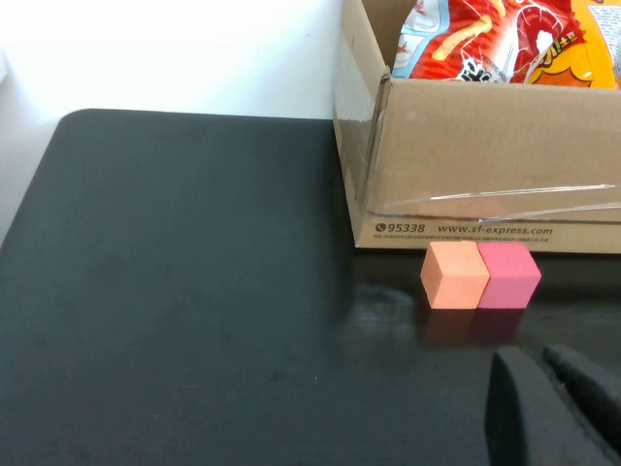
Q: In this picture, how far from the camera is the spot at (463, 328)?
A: Close to 426 mm.
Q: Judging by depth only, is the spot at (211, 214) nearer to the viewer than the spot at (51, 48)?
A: Yep
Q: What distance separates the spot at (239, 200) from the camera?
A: Maybe 521 mm.
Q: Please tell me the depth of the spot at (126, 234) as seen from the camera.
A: The spot at (126, 234) sits about 472 mm away.
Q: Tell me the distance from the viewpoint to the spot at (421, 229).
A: Around 465 mm.
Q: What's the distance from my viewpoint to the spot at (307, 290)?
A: About 441 mm.
